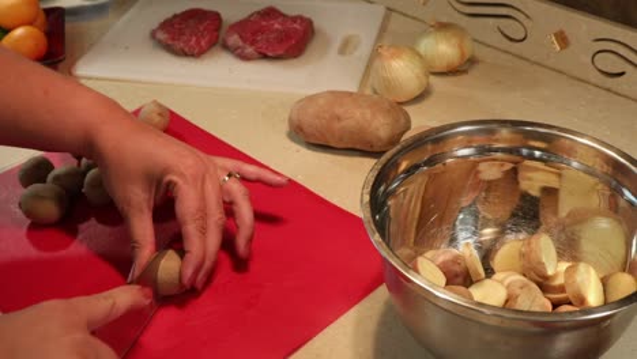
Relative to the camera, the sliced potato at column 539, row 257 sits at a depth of 87cm.
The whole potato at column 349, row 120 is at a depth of 111cm.
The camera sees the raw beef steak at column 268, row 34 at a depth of 132cm.
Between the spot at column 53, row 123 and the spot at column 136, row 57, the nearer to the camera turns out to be the spot at column 53, row 123.
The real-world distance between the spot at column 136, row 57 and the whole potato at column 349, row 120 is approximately 35cm.
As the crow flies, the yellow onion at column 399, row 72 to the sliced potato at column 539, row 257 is 38cm.
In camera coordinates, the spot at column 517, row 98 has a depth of 124cm.
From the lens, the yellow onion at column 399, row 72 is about 119cm away.
